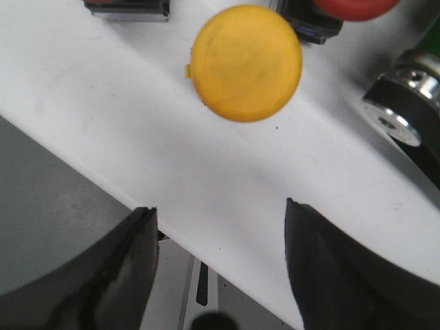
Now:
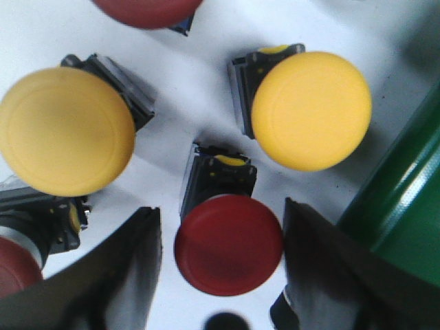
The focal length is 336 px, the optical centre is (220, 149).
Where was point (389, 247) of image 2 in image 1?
out of view
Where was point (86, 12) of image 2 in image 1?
out of view
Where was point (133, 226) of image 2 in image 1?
on the gripper
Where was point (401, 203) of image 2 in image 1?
out of view
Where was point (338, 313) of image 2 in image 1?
on the gripper
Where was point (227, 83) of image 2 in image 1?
out of view
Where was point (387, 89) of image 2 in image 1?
out of view
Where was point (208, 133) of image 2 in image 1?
out of view
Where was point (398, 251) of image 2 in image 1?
out of view
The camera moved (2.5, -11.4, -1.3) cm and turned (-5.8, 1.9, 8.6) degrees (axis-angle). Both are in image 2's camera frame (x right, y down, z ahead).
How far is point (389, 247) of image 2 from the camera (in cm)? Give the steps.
Same point in image 1: out of view, so can't triangulate
Estimated depth: about 13.1 cm
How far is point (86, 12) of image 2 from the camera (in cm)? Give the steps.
Same point in image 1: out of view, so can't triangulate
Estimated depth: about 15.7 cm
